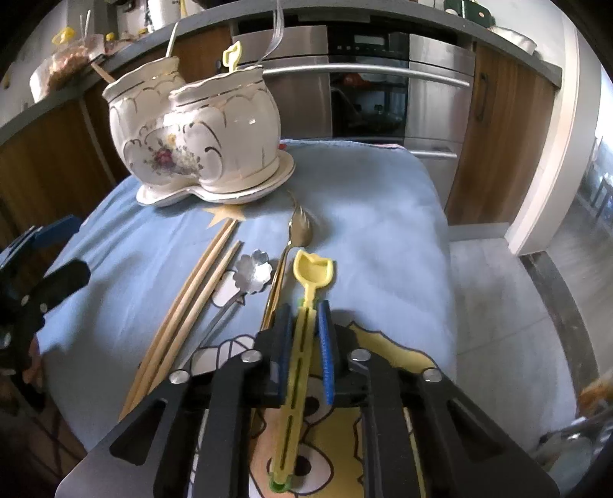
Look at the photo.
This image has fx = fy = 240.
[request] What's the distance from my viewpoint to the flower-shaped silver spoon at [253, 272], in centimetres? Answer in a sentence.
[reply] Measured from the camera, the flower-shaped silver spoon at [253, 272] is 15.1 cm away.
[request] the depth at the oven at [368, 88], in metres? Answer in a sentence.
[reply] The oven at [368, 88] has a depth from the camera of 0.433 m.
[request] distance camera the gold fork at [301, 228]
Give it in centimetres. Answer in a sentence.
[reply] The estimated depth of the gold fork at [301, 228] from the camera is 16.4 cm.
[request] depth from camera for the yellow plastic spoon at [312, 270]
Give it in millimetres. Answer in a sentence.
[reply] From the lens, the yellow plastic spoon at [312, 270] is about 146 mm away.
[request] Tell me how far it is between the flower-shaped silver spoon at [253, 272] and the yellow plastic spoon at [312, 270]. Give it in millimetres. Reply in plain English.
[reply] Straight-line distance, the flower-shaped silver spoon at [253, 272] to the yellow plastic spoon at [312, 270]: 39 mm.
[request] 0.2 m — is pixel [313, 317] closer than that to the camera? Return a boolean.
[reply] True
